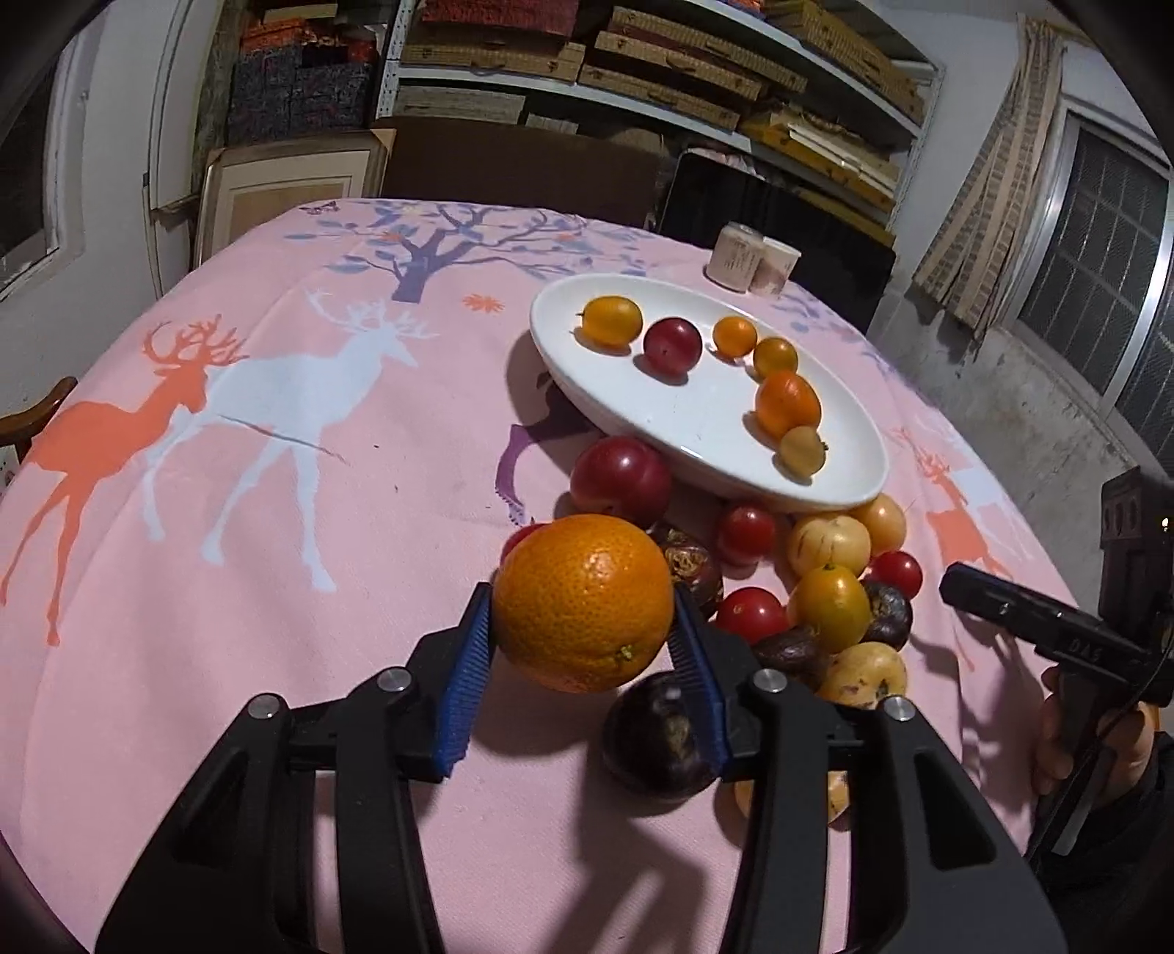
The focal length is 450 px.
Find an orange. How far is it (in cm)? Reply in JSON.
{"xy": [583, 602], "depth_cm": 9.5}
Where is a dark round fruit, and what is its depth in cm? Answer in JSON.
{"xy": [657, 734], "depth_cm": 11.0}
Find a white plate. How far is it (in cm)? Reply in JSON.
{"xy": [580, 381], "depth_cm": 19.9}
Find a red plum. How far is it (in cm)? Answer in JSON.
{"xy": [621, 481], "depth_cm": 17.2}
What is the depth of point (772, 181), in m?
1.257
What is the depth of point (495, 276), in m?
0.364
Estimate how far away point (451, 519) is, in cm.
17.5
